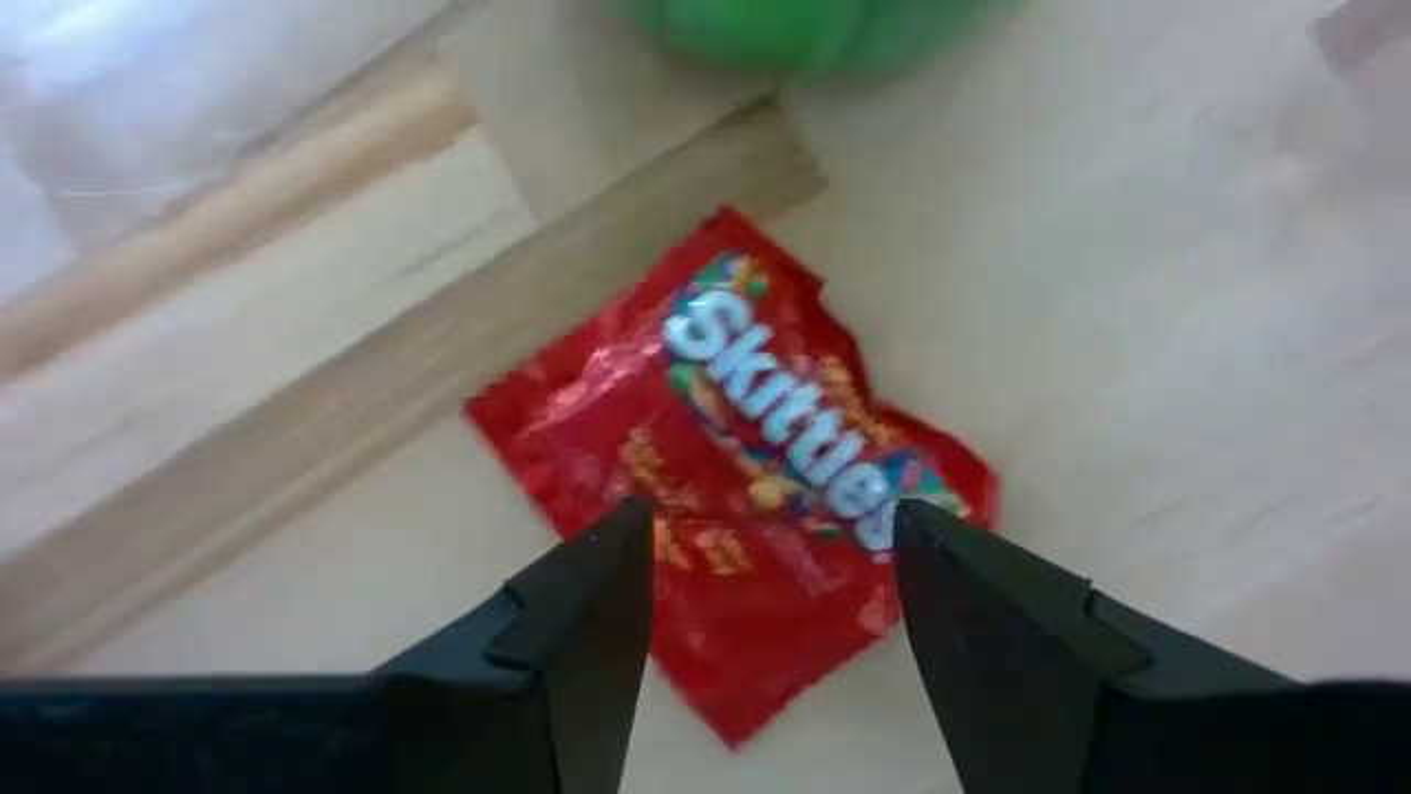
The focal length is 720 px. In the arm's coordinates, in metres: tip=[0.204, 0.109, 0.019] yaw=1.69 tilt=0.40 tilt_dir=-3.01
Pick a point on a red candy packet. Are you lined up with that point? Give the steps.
Red candy packet: pixel (697, 406)
Going straight down, the gripper lands at: (768, 515)
Offset right in the image ≈ -0.013 m
Offset up in the image ≈ 0.020 m
Image right, in the arm's axes = (cos(yaw), sin(yaw)) = (cos(1.69), sin(1.69)) = (-0.119, 0.993)
Image up, in the arm's axes = (-sin(yaw), cos(yaw)) = (-0.993, -0.119)
Move = offset right · image right + offset up · image up = -0.013 · (-0.119, 0.993) + 0.020 · (-0.993, -0.119) = (-0.018, -0.015) m
Target = tip + move = (0.204, 0.109) + (-0.018, -0.015) = (0.186, 0.094) m
Distance to move = √((-0.018)² + (-0.015)²) = 0.023 m
Lined up (within 0.02 m)? 0.023 ≥ 0.02, so no
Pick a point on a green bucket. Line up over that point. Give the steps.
Green bucket: pixel (746, 34)
Going straight down, the gripper lands at: (768, 515)
Offset right in the image ≈ -0.004 m
Offset up in the image ≈ 0.080 m
Image right, in the arm's axes = (cos(yaw), sin(yaw)) = (cos(1.69), sin(1.69)) = (-0.119, 0.993)
Image up, in the arm's axes = (-sin(yaw), cos(yaw)) = (-0.993, -0.119)
Move = offset right · image right + offset up · image up = -0.004 · (-0.119, 0.993) + 0.080 · (-0.993, -0.119) = (-0.079, -0.013) m
Target = tip + move = (0.204, 0.109) + (-0.079, -0.013) = (0.125, 0.096) m
Distance to move = √((-0.079)² + (-0.013)²) = 0.080 m
Lined up before moving (within 0.02 m)? 0.080 ≥ 0.02, so no
